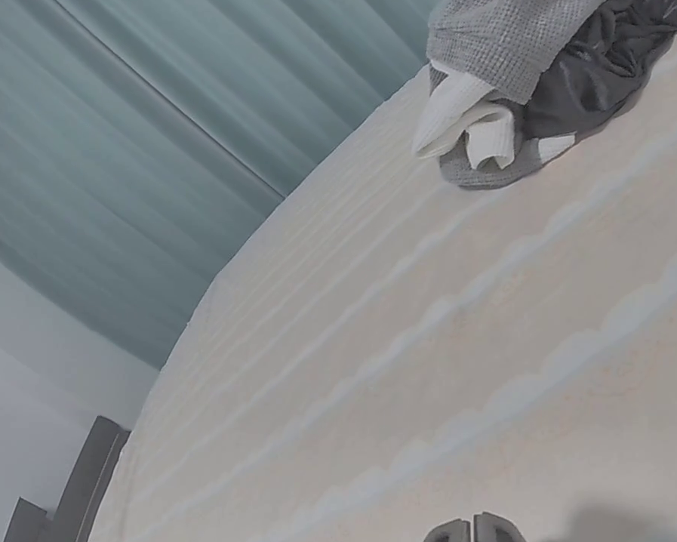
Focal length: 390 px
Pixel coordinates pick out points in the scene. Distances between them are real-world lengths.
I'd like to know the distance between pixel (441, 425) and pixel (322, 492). ~8.7 cm
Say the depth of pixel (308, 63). ~141.2 cm
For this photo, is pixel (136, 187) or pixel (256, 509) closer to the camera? pixel (256, 509)
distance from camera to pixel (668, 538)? ~6.1 cm
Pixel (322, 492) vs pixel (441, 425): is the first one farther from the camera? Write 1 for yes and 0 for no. 1
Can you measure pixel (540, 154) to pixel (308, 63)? ~139.6 cm
